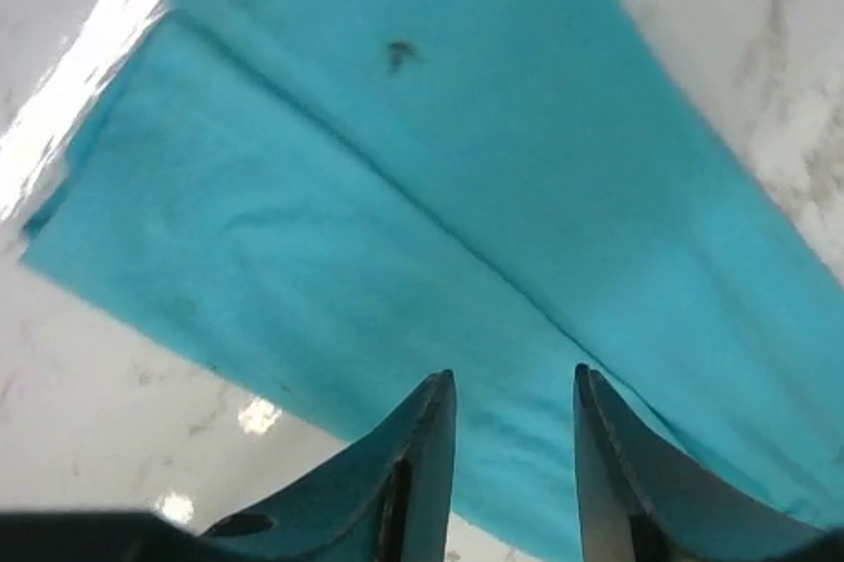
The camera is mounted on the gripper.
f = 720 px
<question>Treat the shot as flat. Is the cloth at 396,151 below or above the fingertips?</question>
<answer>above</answer>
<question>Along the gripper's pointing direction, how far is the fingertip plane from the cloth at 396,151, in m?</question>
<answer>0.133 meters</answer>
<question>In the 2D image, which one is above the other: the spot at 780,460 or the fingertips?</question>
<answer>the fingertips</answer>
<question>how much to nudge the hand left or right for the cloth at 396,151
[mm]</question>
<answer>44 millimeters to the left</answer>
